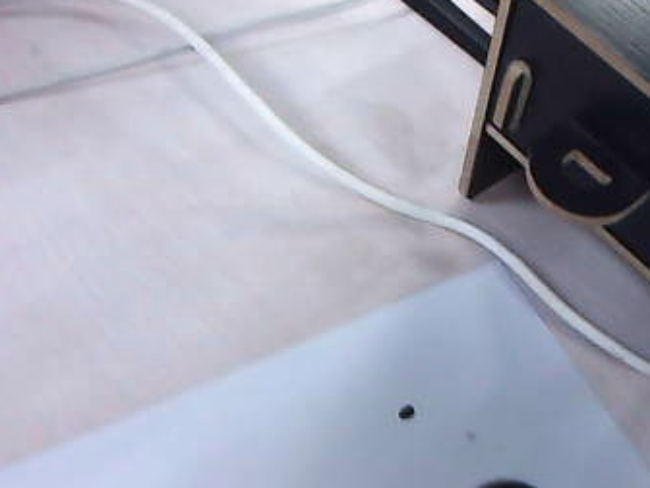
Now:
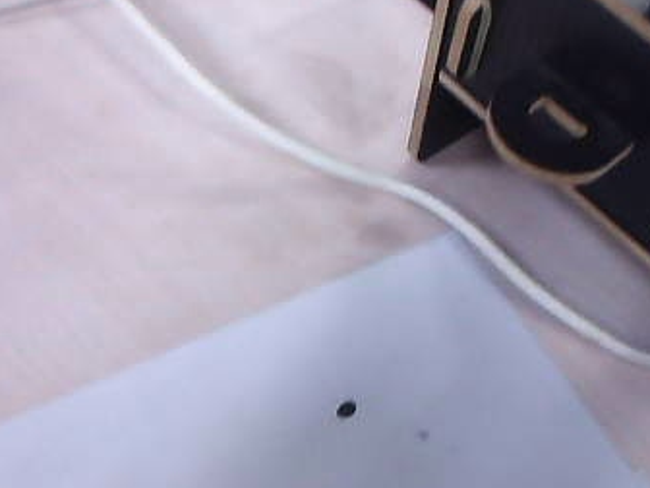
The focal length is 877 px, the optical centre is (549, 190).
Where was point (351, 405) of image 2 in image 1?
[410, 409]
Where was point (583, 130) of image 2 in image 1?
[608, 179]
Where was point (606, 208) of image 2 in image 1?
[628, 244]
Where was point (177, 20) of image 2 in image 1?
[262, 75]
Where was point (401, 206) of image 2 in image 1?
[453, 238]
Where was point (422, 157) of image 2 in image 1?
[471, 195]
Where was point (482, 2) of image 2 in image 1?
[523, 70]
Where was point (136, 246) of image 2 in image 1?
[232, 272]
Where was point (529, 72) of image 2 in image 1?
[562, 129]
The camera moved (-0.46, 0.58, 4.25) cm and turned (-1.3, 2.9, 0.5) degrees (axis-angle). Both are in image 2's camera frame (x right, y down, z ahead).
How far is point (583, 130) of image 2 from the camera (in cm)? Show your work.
Match in image 1: (608, 179)
Lens distortion: small
With the camera's turn undone = (608, 179) rotated by (1.3, -2.9, -0.5) degrees = (563, 159)
Disparity in y = 159 − 130 = 29 px
Pixels from centre = 159 − 190 = -31 px
Depth = (focal length × move down − pixels from centre × move ahead) / disparity = (877 × 0.58 − (-31) × 4.25) / 29 = (508.66 − (-131.75)) / 29 = 640.41 / 29 = 22.1 cm
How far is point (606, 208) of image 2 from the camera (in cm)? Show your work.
Match in image 1: (628, 244)
Lens distortion: small
With the camera's turn undone = (628, 244) rotated by (1.3, -2.9, -0.5) degrees = (584, 223)
Disparity in x = 584 − 606 = -22 px
Pixels from centre = 584 − 549 = 35 px
Depth = (focal length × move right − pixels from centre × move ahead) / disparity = (877 × (-0.46) − 35 × 4.25) / (-22) = (-403.42 − 148.75) / (-22) = -552.17 / (-22) = 25.1 cm
